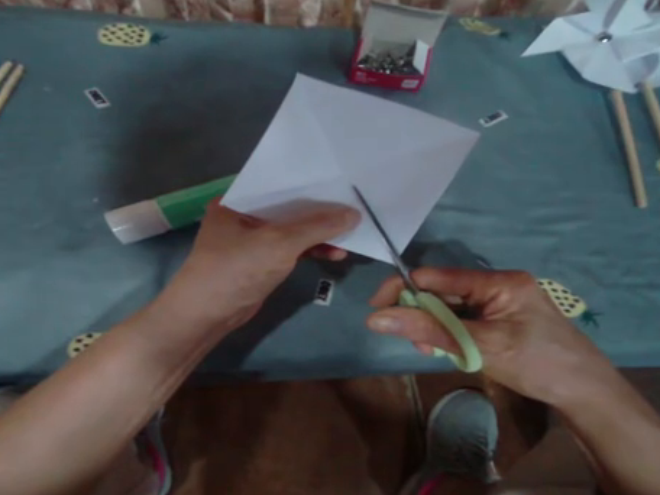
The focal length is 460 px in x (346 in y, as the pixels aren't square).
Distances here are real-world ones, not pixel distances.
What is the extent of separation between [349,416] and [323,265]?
511 millimetres

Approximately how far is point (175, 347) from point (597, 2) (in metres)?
0.464

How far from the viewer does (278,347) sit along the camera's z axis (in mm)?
283

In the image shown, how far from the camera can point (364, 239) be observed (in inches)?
9.67

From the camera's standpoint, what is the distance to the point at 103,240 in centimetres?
28.9

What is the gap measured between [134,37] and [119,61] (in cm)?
2.9

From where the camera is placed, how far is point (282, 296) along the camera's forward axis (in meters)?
0.299

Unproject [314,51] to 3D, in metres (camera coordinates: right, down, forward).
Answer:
(-0.014, -0.205, 0.363)

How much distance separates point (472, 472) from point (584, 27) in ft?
2.115

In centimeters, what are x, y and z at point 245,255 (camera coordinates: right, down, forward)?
(-3.9, 0.5, 20.4)

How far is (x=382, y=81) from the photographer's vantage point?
0.352 m

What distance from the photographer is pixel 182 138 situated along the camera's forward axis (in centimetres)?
32.5

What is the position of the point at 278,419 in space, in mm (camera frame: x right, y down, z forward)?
(-78, 338, 686)

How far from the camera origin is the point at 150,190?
1.012 ft

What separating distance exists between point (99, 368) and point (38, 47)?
0.324 metres

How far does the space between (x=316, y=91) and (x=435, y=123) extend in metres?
0.064

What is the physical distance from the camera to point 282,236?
0.675 ft

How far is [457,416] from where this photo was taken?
68.7cm
